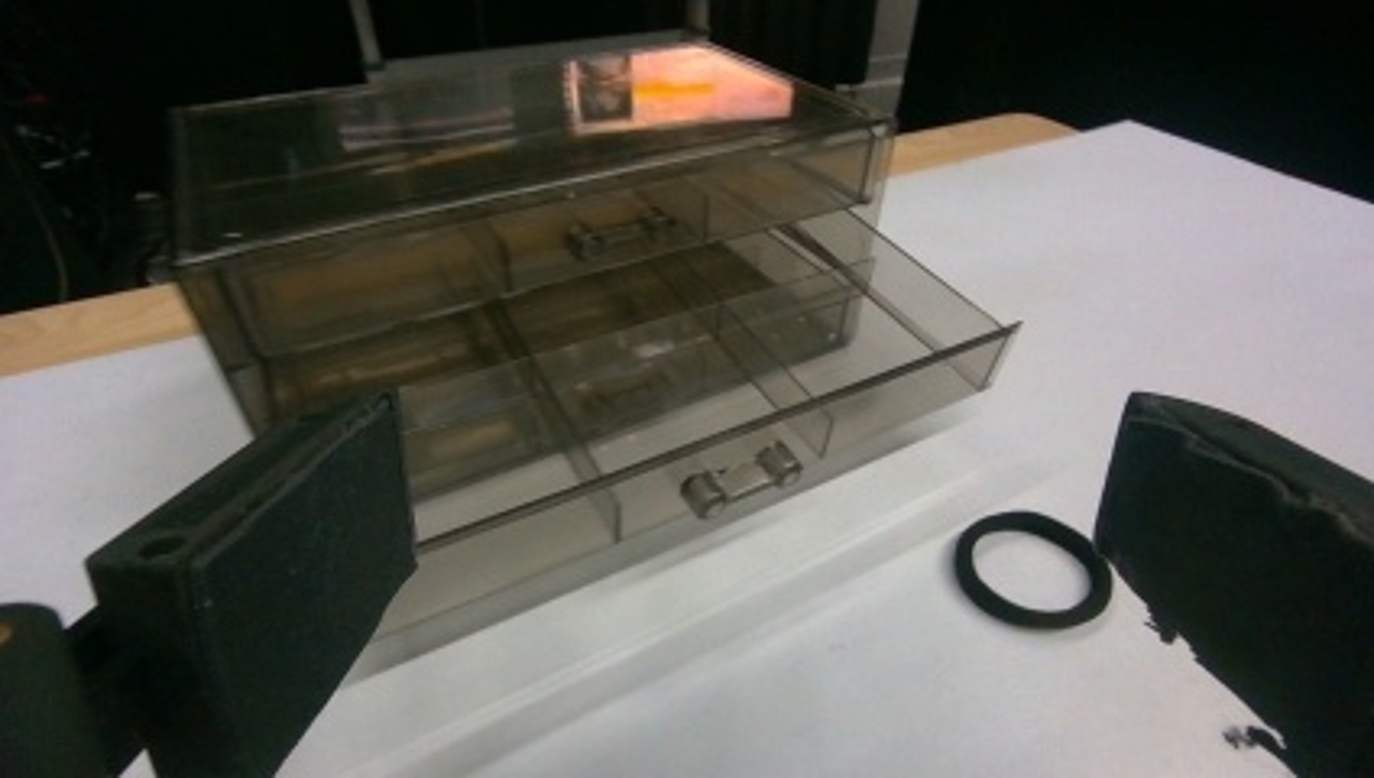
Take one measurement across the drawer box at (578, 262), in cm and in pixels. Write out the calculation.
Physical size ≈ 23.4 cm
Endpoints: (240, 407), (890, 130)
Size in pixels = √((890 − 240)² + (407 − 130)²) = 707 px
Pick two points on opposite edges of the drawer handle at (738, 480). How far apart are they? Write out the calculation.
Physical size ≈ 3.4 cm
Endpoints: (688, 501), (796, 457)
Size in pixels = √((796 − 688)² + (501 − 457)²) = 117 px
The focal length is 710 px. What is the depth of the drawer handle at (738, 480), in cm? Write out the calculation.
Depth = focal length × physical size ÷ size in pixels = 710 × 3.4 ÷ 117 = 20.6 cm
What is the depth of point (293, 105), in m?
0.26
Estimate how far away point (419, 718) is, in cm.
19.1
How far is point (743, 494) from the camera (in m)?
0.20
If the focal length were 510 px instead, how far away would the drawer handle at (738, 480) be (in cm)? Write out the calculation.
Depth = focal length × physical size ÷ size in pixels = 510 × 3.4 ÷ 117 = 14.8 cm
